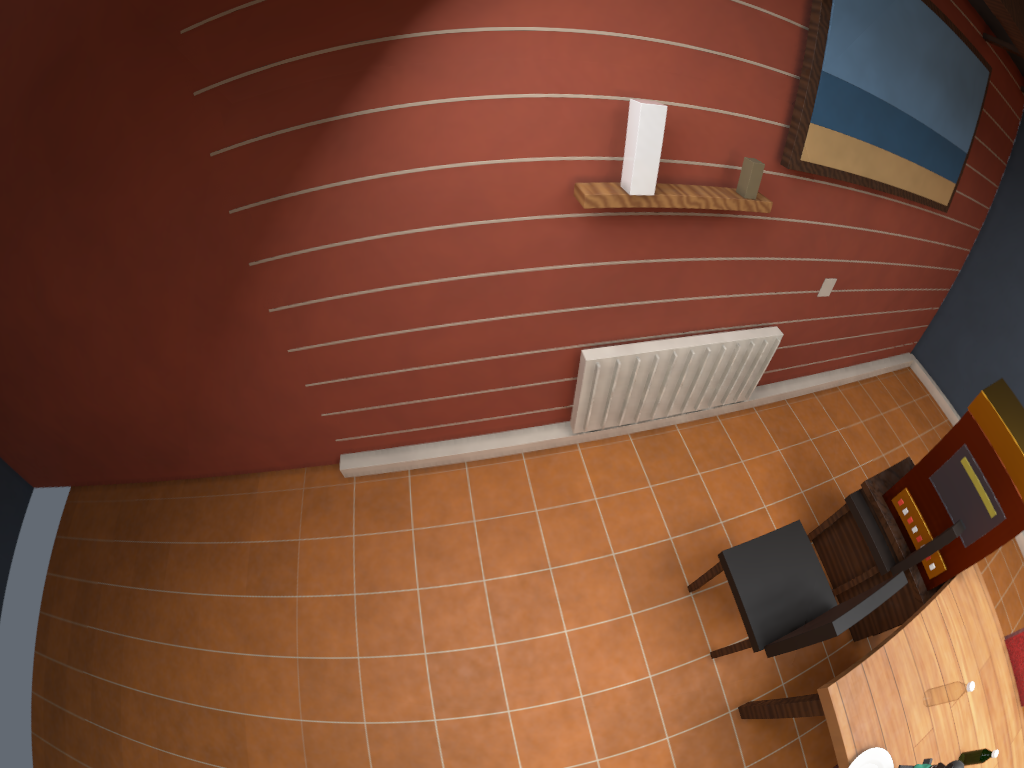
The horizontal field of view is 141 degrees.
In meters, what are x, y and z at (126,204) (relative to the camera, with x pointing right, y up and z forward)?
(-1.373, 0.639, 0.920)

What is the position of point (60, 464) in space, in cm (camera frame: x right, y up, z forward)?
(-339.3, -60.5, 173.1)

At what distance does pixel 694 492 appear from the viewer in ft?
6.839

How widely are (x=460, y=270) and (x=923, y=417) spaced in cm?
392.0

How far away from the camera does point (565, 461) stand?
88.56 inches

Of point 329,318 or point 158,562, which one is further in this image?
point 158,562

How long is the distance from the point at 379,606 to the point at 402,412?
0.964 meters

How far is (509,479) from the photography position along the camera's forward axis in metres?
2.179

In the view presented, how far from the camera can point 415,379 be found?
6.097 ft

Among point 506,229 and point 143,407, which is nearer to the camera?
point 506,229

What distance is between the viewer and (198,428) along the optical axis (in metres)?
1.798

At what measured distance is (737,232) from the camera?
5.074ft

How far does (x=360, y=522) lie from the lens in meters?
1.995

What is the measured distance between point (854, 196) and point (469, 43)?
1.930m

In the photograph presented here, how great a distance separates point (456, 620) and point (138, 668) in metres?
1.954

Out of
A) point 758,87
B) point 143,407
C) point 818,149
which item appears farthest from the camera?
point 143,407

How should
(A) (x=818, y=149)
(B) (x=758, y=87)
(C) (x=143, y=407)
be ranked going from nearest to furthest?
(B) (x=758, y=87), (A) (x=818, y=149), (C) (x=143, y=407)

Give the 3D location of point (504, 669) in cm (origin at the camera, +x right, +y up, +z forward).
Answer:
(-3.3, -124.5, 151.4)

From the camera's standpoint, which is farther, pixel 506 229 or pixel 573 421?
pixel 573 421

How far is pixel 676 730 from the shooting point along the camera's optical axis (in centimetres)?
126.2

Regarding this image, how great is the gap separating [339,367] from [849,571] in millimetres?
2728

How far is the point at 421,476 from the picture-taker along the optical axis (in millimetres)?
2191

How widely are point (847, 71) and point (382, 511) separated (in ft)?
9.738
